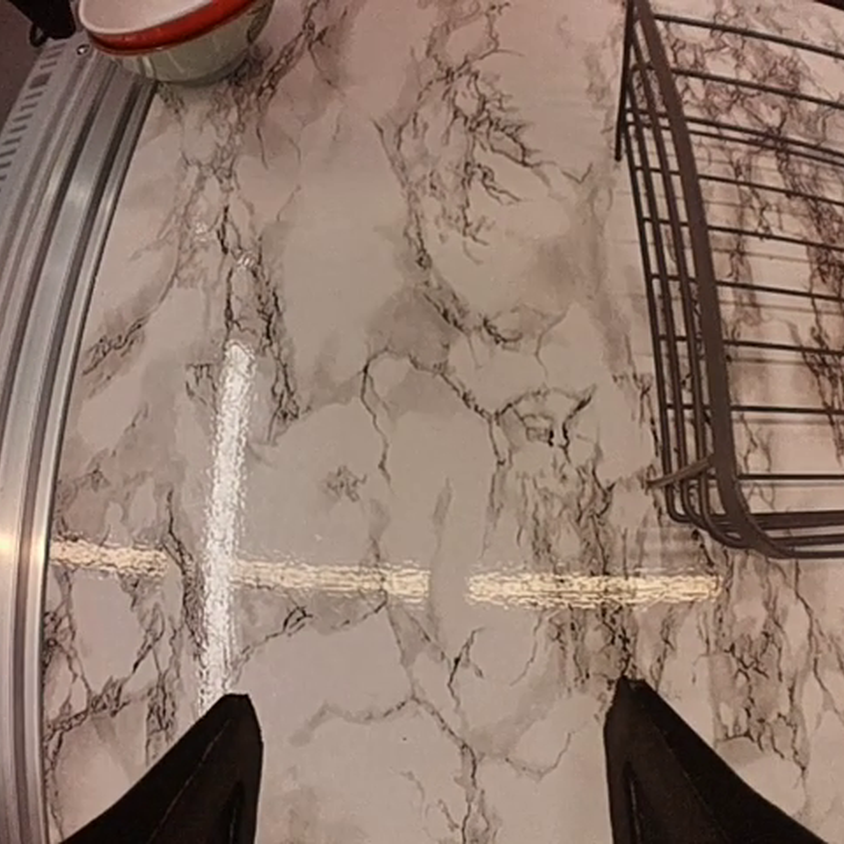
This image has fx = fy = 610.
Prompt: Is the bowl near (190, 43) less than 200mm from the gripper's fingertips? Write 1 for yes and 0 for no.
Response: 0

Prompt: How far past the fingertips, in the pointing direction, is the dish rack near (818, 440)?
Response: 0.157m along the approach axis.

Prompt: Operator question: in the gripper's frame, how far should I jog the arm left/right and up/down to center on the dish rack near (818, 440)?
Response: The gripper should go 0.190m right and 0.033m down.

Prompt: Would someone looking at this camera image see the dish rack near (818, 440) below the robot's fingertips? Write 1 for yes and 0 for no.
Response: 0.

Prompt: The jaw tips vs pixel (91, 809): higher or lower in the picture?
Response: The jaw tips are higher in the picture.

